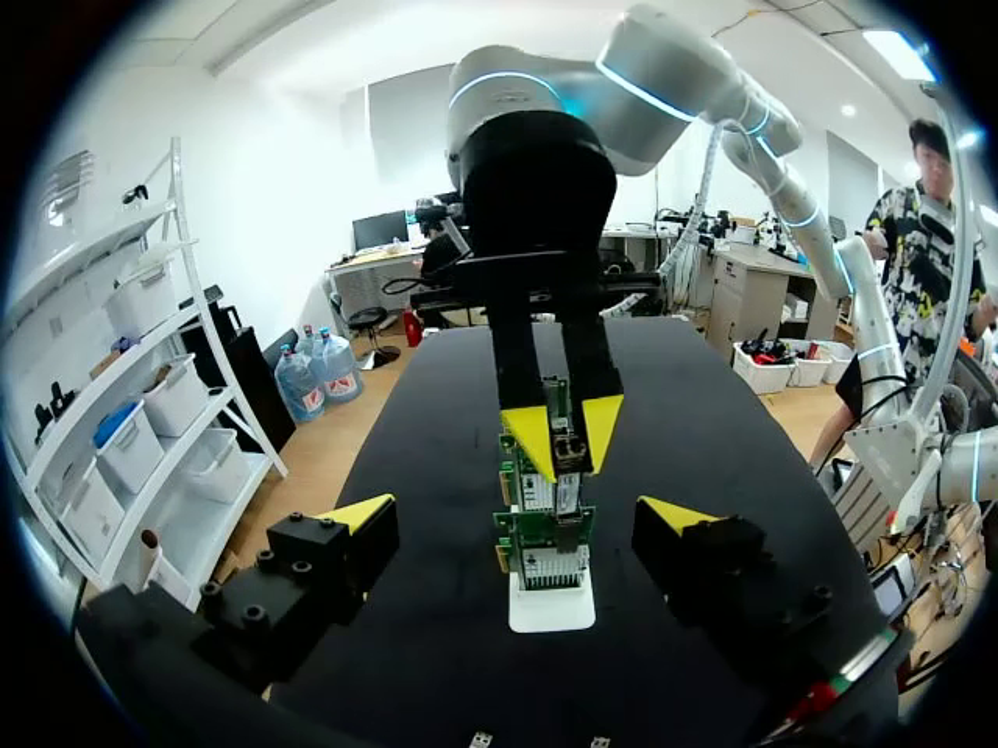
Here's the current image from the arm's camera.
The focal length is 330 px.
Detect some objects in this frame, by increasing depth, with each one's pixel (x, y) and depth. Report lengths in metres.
white storage bin: [761, 379]; 1.553 m
clear water bottle: [301, 391]; 1.702 m
clear water bottle: [340, 377]; 1.868 m
black stool: [367, 320]; 2.159 m
red fire extinguisher: [412, 326]; 2.467 m
black computer monitor: [384, 229]; 2.817 m

